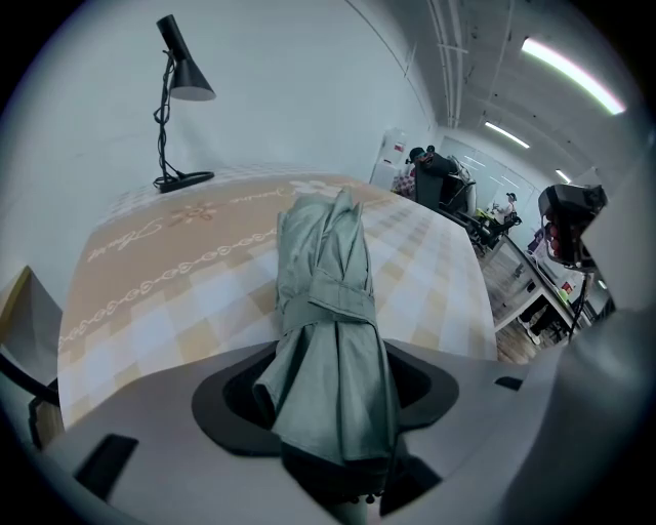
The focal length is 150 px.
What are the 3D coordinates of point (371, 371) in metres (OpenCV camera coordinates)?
(0.026, 0.062, 0.077)

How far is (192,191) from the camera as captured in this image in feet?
1.037

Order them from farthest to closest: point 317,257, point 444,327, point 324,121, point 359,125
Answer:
1. point 359,125
2. point 324,121
3. point 444,327
4. point 317,257

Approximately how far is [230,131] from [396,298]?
0.942 meters

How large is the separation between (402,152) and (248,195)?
2.077 m

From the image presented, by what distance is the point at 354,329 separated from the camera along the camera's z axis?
0.094m

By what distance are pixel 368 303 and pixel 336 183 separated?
57.4cm

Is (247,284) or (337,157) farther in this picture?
(337,157)

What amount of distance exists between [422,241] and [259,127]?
3.066ft

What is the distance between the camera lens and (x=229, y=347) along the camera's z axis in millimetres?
98

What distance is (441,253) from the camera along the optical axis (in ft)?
0.931

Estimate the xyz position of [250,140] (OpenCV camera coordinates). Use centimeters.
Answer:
(-40.0, -64.4, 63.7)

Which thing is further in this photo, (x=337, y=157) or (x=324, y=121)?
(x=337, y=157)

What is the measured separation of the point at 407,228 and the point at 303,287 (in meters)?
0.333

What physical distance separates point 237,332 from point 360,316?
0.317 ft

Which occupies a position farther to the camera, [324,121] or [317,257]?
[324,121]

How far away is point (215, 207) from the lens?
0.850ft

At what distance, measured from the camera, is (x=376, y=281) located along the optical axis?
0.184 metres

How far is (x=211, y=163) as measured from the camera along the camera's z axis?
0.561 m

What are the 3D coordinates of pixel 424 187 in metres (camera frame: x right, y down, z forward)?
(0.784, -0.615, 1.047)

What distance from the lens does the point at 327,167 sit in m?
1.178

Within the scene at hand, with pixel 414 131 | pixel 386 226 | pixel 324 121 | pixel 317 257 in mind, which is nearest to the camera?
pixel 317 257

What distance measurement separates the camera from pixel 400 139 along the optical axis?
1.485m
